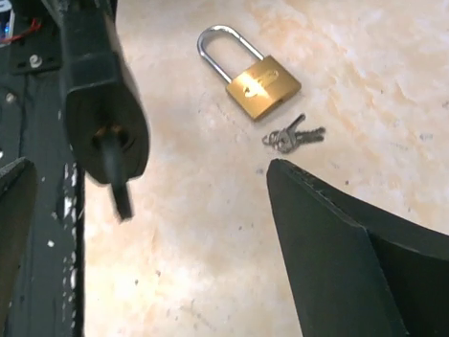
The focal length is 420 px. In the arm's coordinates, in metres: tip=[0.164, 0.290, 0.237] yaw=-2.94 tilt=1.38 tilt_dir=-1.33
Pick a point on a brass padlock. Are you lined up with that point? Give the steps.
Brass padlock: pixel (266, 83)
Spot straight below the gripper: (206, 266)
Offset right in the picture ≈ 0.066 m
Offset up in the picture ≈ 0.157 m
Picture right, in the arm's axes = (cos(yaw), sin(yaw)) = (cos(-2.94), sin(-2.94)) = (-0.980, -0.200)
Picture up, in the arm's axes = (-sin(yaw), cos(yaw)) = (0.200, -0.980)
Move = offset right × picture right + offset up × picture up = 0.066 × (-0.980, -0.200) + 0.157 × (0.200, -0.980) = (-0.033, -0.167) m
New position = tip + move = (0.164, 0.290) + (-0.033, -0.167) = (0.131, 0.123) m
Distance to move = √((-0.033)² + (-0.167)²) = 0.170 m
Lined up (within 0.02 m)? 0.170 ≥ 0.02, so no
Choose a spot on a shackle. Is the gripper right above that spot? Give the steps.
Shackle: pixel (215, 30)
Spot straight below the gripper: (206, 266)
Offset right in the picture ≈ 0.022 m
Offset up in the picture ≈ 0.238 m
Picture right, in the arm's axes = (cos(yaw), sin(yaw)) = (cos(-2.94), sin(-2.94)) = (-0.980, -0.200)
Picture up, in the arm's axes = (-sin(yaw), cos(yaw)) = (0.200, -0.980)
Move = offset right × picture right + offset up × picture up = 0.022 × (-0.980, -0.200) + 0.238 × (0.200, -0.980) = (0.026, -0.238) m
New position = tip + move = (0.164, 0.290) + (0.026, -0.238) = (0.190, 0.052) m
Distance to move = √(0.026² + (-0.238)²) = 0.239 m
Lined up (within 0.02 m)? 0.239 ≥ 0.02, so no
